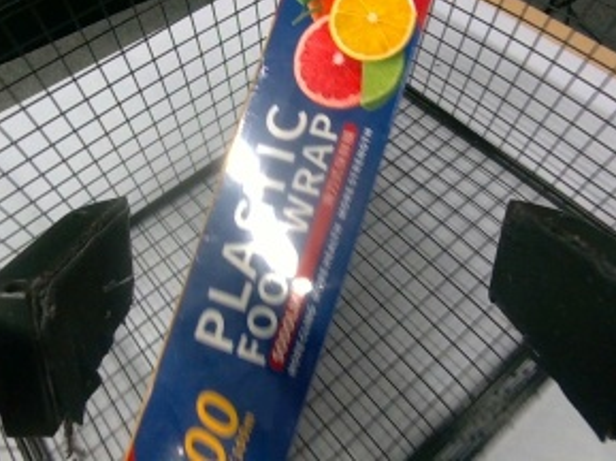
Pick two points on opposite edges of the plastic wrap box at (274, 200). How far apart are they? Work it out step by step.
True size ≈ 4.9 cm
Opposite edges: (221, 183), (359, 229)
Size in pixels = sqrt((359 - 221)^2 + (229 - 183)^2) = 145 px
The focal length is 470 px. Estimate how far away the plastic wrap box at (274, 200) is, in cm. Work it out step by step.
Depth = focal length * true size / size in pixels = 470 * 4.9 / 145 = 15.9 cm
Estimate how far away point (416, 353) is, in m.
0.243
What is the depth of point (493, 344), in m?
0.241
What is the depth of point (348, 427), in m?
0.227
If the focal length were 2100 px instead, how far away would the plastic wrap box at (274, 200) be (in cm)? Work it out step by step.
Depth = focal length * true size / size in pixels = 2100 * 4.9 / 145 = 71.0 cm
